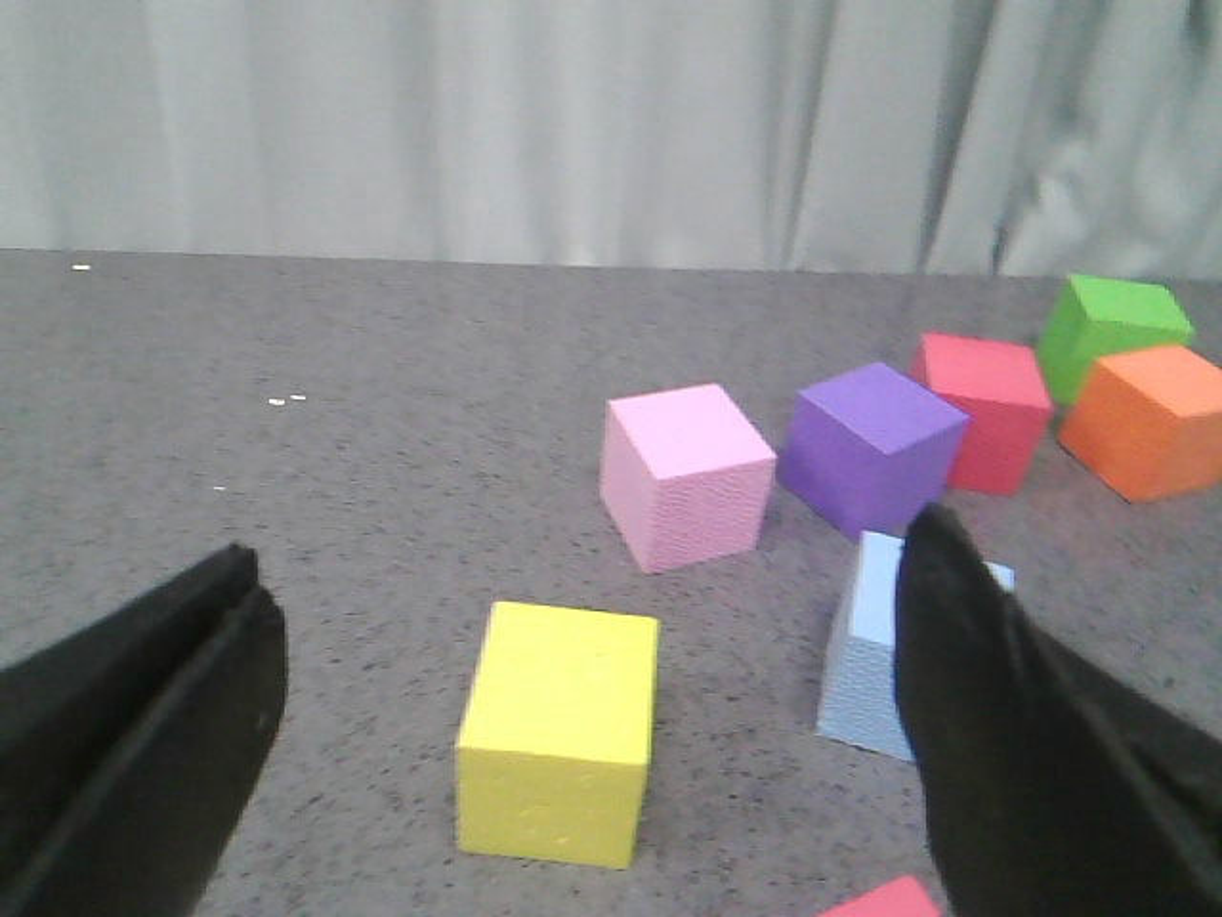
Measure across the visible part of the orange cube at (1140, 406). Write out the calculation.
True size ≈ 8.2 cm
Edge pixels: (1140, 350), (1140, 499)
Size in pixels = 499 - 350 = 149 px
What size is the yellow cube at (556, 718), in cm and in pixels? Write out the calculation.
True size ≈ 8.3 cm
Edge pixels: (541, 857), (569, 611)
Size in pixels = √((569 - 541)² + (857 - 611)²) = 248 px
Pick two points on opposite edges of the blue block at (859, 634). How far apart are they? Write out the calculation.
True size ≈ 7.1 cm
Edge pixels: (856, 564), (865, 748)
Size in pixels = √((865 - 856)² + (748 - 564)²) = 184 px
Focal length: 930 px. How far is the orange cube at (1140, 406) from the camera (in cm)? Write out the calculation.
Distance = focal length × true size / size in pixels = 930 × 8.2 / 149 = 51.2 cm
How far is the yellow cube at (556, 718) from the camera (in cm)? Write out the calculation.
Distance = focal length × true size / size in pixels = 930 × 8.3 / 248 = 31.1 cm
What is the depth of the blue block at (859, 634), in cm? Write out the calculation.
Distance = focal length × true size / size in pixels = 930 × 7.1 / 184 = 35.9 cm
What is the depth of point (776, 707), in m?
0.387
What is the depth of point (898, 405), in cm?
46.6
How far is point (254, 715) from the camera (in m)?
0.093
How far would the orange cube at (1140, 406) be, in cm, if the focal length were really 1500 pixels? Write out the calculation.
Distance = focal length × true size / size in pixels = 1500 × 8.2 / 149 = 82.6 cm
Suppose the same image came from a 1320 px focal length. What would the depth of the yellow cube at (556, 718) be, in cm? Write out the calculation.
Distance = focal length × true size / size in pixels = 1320 × 8.3 / 248 = 44.2 cm
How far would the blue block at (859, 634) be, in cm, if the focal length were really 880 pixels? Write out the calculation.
Distance = focal length × true size / size in pixels = 880 × 7.1 / 184 = 34.0 cm
